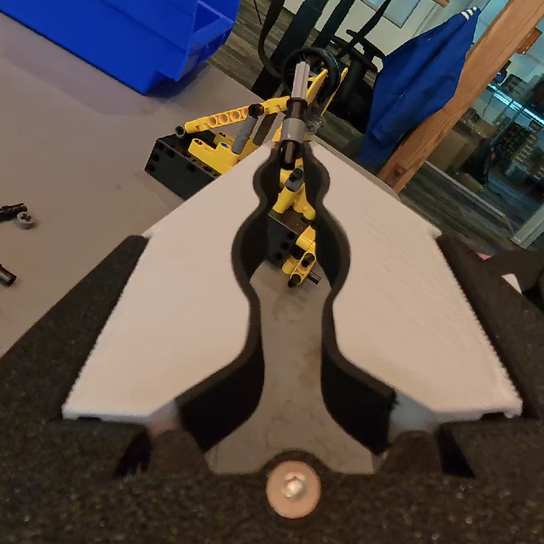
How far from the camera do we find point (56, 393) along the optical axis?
0.234 feet

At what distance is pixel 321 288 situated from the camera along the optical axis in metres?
0.302

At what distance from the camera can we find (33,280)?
19.5 centimetres

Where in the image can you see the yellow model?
(296, 196)

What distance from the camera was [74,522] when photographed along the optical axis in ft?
0.183

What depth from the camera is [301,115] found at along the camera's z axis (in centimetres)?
14.0

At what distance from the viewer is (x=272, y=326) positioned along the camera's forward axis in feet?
0.830

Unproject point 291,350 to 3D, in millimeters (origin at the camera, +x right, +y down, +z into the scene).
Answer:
(11, 37, 248)

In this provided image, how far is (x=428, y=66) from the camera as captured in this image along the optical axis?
1700 mm

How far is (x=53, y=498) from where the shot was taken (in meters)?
0.061

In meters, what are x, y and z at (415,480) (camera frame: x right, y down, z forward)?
(0.017, 0.023, 0.057)
